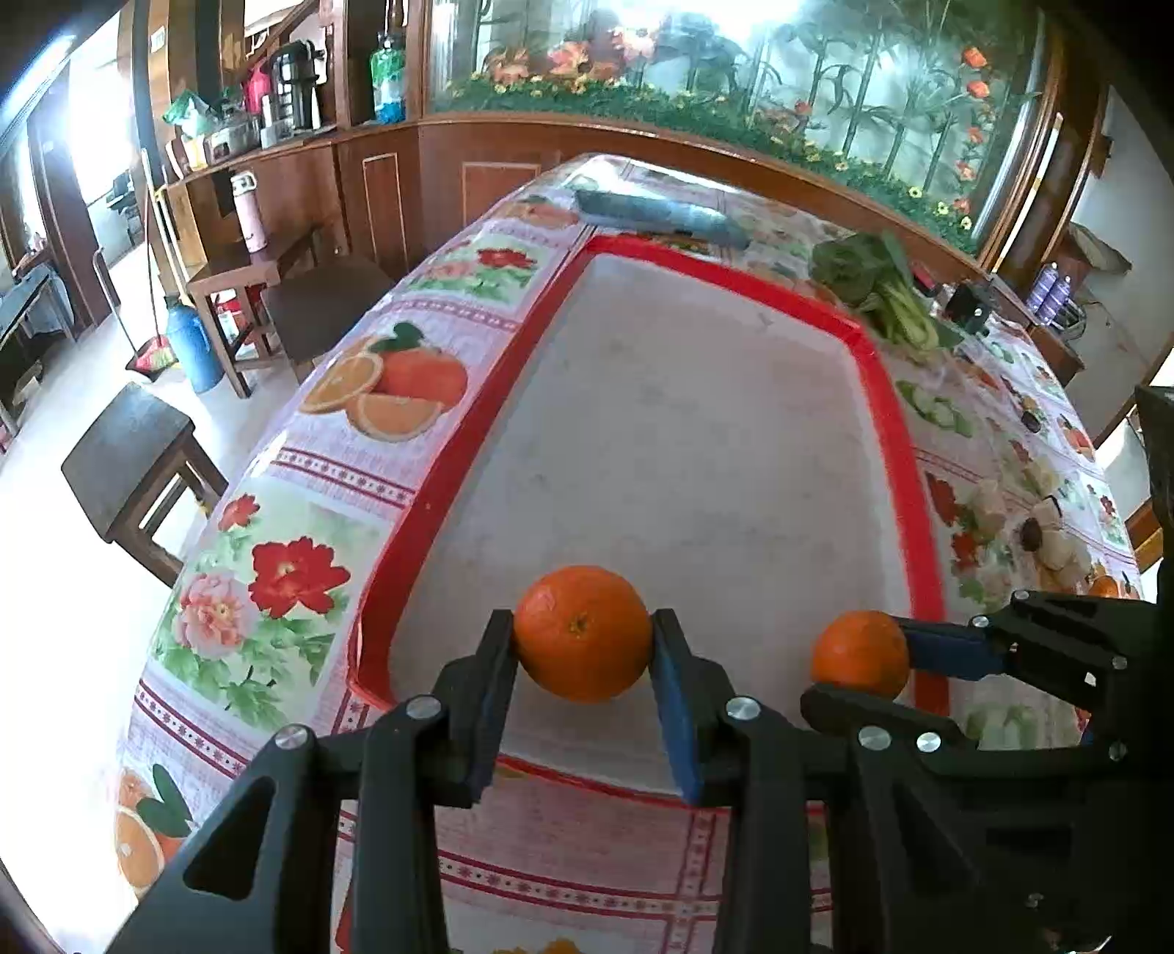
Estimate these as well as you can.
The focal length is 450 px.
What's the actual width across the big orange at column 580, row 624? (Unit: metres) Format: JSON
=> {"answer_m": 0.033}
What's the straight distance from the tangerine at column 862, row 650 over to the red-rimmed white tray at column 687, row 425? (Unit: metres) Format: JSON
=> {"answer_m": 0.131}
